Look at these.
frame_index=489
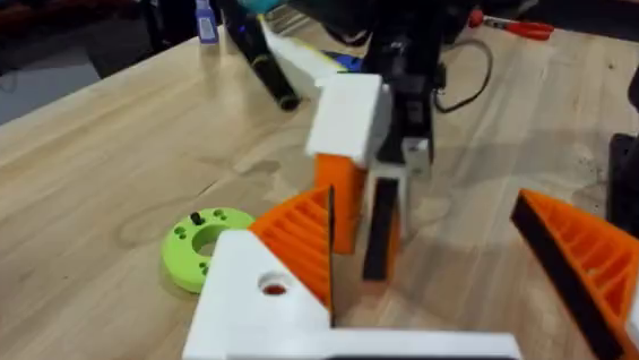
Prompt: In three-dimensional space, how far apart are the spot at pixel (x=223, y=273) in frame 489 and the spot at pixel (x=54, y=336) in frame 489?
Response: approx. 287 millimeters

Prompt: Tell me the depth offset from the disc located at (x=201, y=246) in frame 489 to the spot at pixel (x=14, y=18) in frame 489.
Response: approx. 864 millimeters

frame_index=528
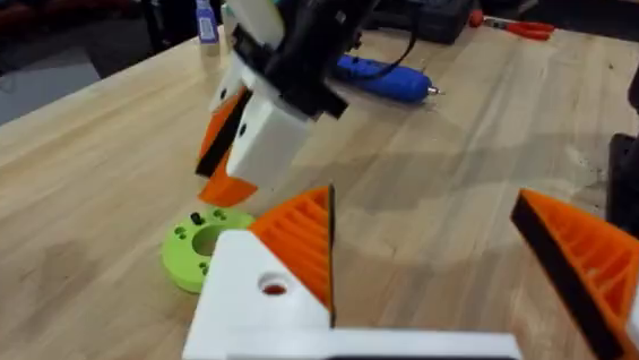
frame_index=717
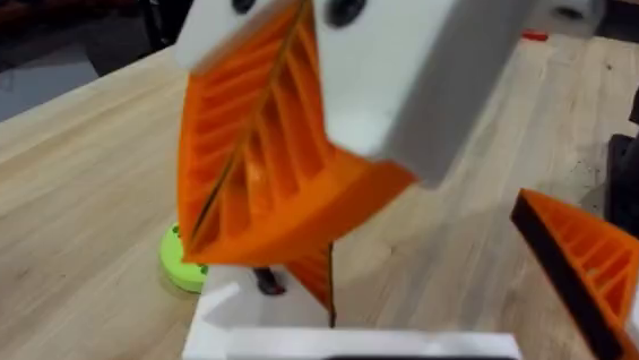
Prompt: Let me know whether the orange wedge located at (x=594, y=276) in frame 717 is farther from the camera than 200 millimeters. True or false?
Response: false

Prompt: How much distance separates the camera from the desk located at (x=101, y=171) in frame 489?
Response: approx. 476 millimeters

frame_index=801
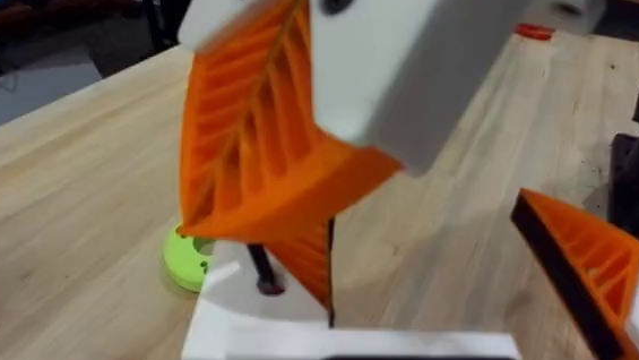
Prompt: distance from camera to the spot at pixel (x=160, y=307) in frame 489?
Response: approx. 338 millimeters

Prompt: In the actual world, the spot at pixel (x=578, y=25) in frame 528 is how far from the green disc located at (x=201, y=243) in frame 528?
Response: approx. 882 millimeters

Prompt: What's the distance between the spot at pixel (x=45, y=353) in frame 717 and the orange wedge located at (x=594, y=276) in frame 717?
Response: approx. 355 millimeters

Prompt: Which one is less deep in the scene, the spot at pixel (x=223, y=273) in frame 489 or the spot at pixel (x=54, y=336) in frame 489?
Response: the spot at pixel (x=223, y=273) in frame 489

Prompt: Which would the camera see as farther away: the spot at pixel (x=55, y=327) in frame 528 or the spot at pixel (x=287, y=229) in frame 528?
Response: the spot at pixel (x=55, y=327) in frame 528

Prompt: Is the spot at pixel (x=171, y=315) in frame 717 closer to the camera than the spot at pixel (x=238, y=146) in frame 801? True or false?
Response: false

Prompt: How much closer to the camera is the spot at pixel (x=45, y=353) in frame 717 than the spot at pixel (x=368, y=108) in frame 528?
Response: 284 millimeters

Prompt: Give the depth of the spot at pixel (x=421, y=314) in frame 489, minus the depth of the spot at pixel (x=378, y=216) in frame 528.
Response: -86 millimeters

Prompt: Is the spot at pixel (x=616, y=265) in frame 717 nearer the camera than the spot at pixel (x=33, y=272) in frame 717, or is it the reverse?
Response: the spot at pixel (x=616, y=265) in frame 717

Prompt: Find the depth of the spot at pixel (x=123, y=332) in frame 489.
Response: approx. 321 millimeters

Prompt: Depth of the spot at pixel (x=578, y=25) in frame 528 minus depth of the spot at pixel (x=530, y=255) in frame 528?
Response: approx. 469 millimeters

